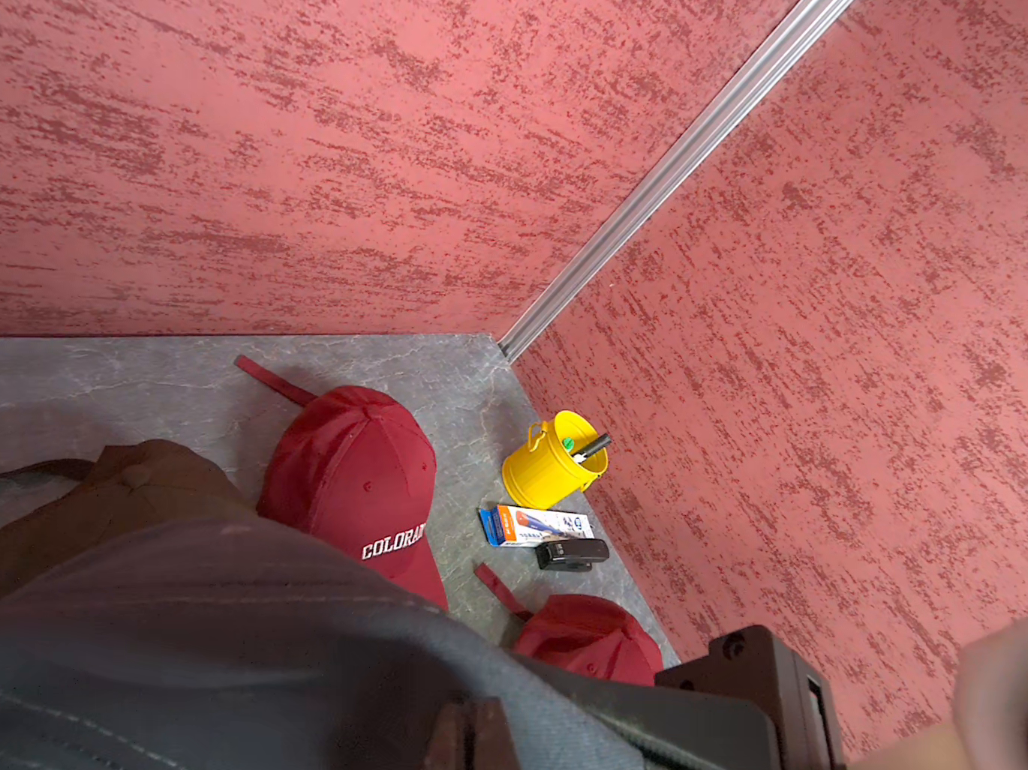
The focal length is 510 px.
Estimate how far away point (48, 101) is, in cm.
32.1
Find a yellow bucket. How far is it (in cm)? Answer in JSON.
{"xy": [545, 475], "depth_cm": 67.4}
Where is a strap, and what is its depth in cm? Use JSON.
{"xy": [245, 363], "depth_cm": 56.1}
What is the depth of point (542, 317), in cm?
88.8
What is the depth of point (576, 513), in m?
0.759
